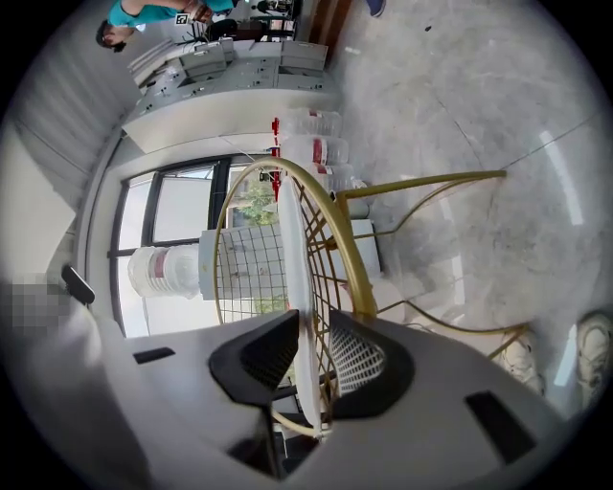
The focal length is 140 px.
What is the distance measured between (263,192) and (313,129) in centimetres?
83.0

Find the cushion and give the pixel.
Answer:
[293, 257]

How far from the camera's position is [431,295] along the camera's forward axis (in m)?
0.423

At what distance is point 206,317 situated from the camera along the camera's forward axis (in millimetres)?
1050

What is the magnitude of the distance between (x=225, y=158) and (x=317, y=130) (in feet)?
3.321

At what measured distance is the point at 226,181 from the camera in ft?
4.153

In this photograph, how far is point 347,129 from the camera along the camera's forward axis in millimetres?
851

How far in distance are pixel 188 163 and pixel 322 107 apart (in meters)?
1.436

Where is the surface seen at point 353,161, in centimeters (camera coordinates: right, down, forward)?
(28.1, -51.3, 83.1)

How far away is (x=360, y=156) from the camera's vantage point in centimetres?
75.8

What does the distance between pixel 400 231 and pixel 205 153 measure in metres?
1.774

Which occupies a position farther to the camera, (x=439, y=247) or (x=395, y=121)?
(x=395, y=121)

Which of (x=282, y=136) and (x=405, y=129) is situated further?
(x=282, y=136)

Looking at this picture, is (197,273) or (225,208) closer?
(225,208)

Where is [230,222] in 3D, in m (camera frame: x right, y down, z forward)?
(-0.773, -0.187, 1.300)

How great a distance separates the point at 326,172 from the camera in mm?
798

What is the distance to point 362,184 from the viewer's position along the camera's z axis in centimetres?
71.3

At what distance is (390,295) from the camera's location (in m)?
0.604
